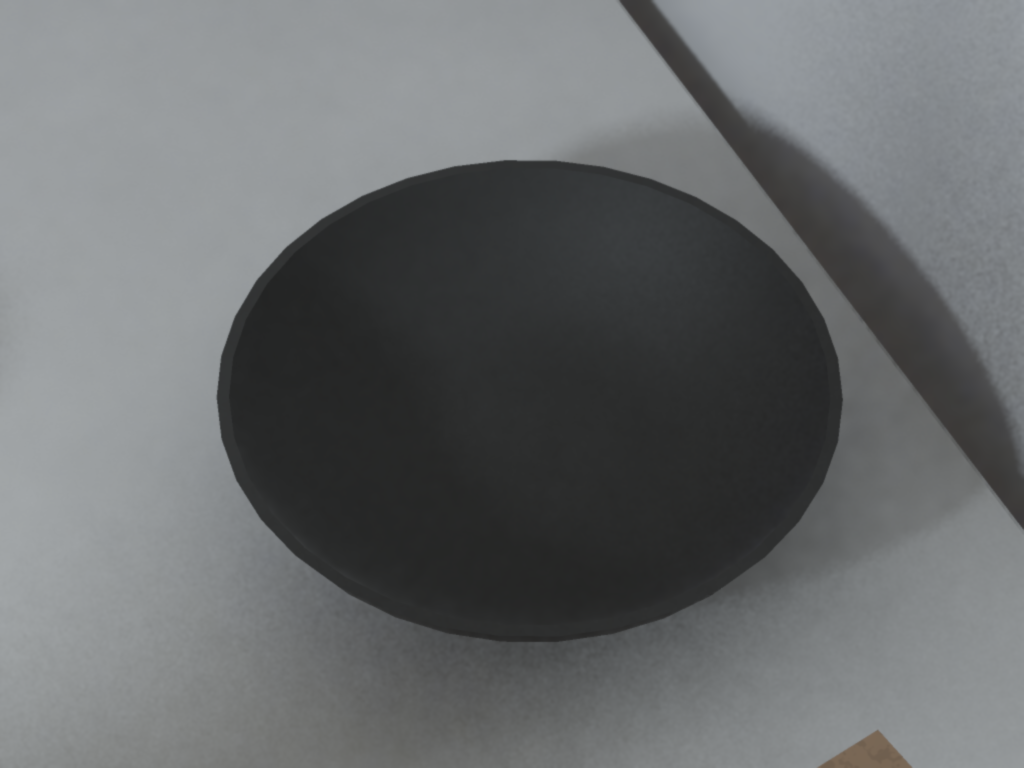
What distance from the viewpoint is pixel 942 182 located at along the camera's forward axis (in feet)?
1.928

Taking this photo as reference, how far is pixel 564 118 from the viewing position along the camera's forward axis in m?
0.676

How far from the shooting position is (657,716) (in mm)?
544

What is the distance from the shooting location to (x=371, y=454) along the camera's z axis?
1.935ft

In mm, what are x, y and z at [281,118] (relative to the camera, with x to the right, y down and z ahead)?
(-67, -77, 676)

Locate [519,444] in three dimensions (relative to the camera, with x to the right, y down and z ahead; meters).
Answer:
(0.002, 0.015, 0.592)

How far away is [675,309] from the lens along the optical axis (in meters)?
0.608

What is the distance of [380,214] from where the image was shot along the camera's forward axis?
605 mm

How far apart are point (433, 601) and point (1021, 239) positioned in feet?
0.543

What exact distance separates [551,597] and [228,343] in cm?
10.0

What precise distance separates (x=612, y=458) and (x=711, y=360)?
0.037 metres

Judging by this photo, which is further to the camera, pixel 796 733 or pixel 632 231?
pixel 632 231

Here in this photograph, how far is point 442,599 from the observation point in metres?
0.553

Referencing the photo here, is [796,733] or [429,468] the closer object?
[796,733]

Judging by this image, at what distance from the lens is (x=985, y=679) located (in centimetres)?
55.1

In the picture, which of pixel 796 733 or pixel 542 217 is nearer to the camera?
pixel 796 733

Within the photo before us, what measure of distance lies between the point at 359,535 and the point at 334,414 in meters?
0.038
